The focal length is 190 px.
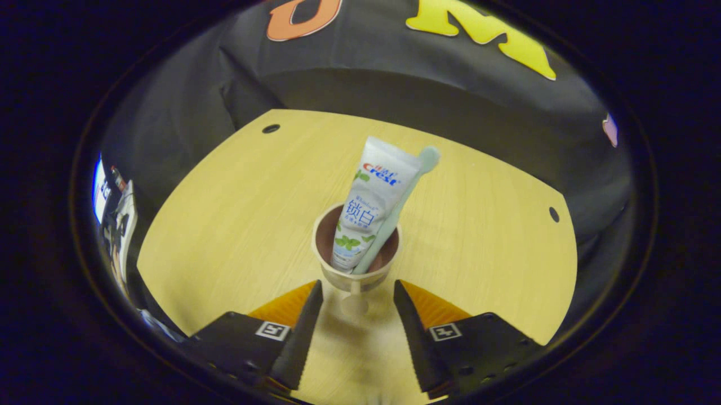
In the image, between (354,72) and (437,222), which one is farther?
(354,72)

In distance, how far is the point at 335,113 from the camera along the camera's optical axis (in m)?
0.517

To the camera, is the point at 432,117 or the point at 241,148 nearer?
the point at 432,117

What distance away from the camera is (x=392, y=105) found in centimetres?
39.1

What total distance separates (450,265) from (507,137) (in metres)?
0.378

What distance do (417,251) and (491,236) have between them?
0.156 metres

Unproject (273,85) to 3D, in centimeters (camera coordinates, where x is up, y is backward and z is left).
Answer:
(48.2, -42.9, 30.7)

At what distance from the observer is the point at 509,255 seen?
0.245 m

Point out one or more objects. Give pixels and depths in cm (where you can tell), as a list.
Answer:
- wooden desk [225,225]: 28.9 cm
- white toothpaste tube [369,202]
- beige cup [325,239]
- pale green toothbrush [391,221]

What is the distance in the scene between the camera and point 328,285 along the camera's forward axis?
0.758 feet

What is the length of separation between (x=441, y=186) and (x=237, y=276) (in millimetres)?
426

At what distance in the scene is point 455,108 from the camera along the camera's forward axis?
1.062 feet

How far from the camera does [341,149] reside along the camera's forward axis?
0.417 m

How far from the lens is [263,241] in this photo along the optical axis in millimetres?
273

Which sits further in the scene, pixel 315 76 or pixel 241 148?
pixel 241 148

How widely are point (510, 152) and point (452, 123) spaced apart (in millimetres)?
183

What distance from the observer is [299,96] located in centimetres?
45.4

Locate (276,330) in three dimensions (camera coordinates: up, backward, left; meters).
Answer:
(-0.070, -0.063, 0.043)
